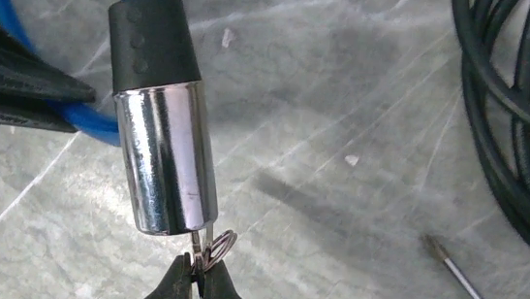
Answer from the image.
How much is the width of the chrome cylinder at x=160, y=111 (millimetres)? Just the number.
23
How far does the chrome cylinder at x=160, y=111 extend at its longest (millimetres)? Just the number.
39
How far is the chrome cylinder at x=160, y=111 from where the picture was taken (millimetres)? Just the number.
108
